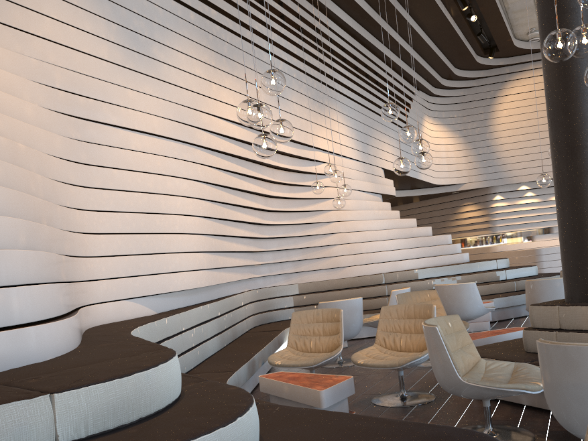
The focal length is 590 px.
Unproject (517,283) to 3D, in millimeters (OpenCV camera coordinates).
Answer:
(3636, 1025, 9646)

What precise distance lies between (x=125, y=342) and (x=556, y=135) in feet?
11.1

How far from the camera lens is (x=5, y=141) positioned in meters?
3.54

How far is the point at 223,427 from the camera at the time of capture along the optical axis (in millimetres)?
1849

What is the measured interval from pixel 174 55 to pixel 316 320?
9.54ft

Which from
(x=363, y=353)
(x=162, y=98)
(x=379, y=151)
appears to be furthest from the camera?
(x=379, y=151)

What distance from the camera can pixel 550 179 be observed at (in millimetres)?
7150

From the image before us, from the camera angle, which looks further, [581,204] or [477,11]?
[477,11]

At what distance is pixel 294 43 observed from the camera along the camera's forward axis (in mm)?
8687

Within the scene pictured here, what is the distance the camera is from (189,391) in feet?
7.94

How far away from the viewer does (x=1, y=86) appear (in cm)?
391

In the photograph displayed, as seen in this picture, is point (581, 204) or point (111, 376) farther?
point (581, 204)

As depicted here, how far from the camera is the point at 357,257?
943 centimetres

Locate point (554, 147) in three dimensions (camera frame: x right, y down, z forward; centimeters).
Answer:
(192, -53, 449)

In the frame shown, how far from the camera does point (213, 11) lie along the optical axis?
6.69 metres

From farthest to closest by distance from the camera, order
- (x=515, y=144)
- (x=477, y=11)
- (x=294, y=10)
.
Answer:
(x=515, y=144), (x=477, y=11), (x=294, y=10)

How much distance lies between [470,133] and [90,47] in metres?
13.2

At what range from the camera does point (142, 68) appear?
5.42 meters

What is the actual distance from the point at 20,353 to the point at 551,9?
4185mm

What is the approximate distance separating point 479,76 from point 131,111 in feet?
42.7

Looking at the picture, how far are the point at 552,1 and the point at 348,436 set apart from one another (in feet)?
12.1

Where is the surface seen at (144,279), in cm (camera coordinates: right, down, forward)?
(-128, 51, 501)
